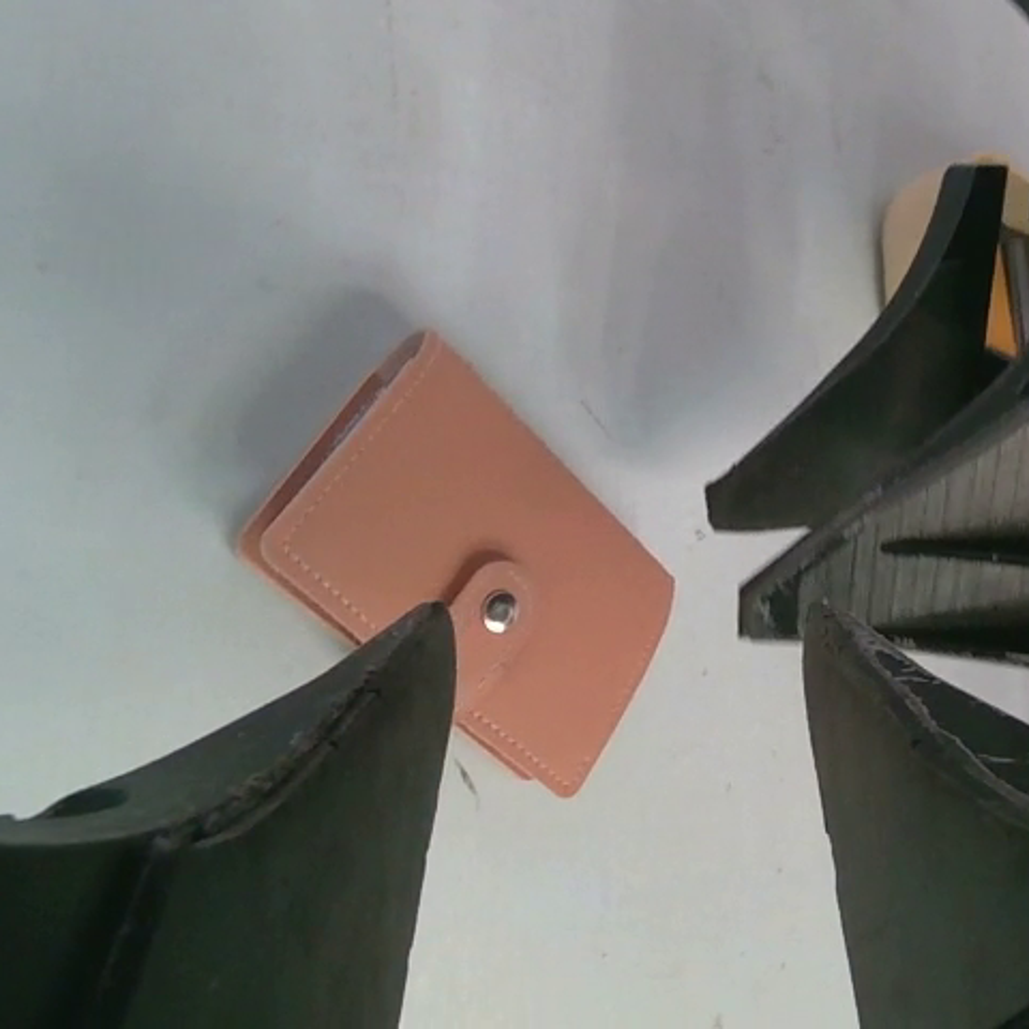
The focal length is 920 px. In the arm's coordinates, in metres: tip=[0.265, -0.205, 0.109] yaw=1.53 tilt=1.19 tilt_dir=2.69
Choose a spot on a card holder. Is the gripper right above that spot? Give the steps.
Card holder: at (427, 509)
Spot straight below the gripper: (331, 635)
Error right in the picture ≈ 0.010 m
Error up in the picture ≈ 0.029 m
Picture right, in the arm's axes = (cos(yaw), sin(yaw)) = (cos(1.53), sin(1.53)) = (0.041, 0.999)
Picture up, in the arm's axes = (-sin(yaw), cos(yaw)) = (-0.999, 0.041)
Move = error right × picture right + error up × picture up = 0.010 × (0.041, 0.999) + 0.029 × (-0.999, 0.041) = (-0.029, 0.011) m
Goal = tip + move = (0.265, -0.205) + (-0.029, 0.011) = (0.236, -0.194) m
Length of the move = √((-0.029)² + 0.011²) = 0.031 m
Lined up (within 0.02 m)? 0.031 ≥ 0.02, so no
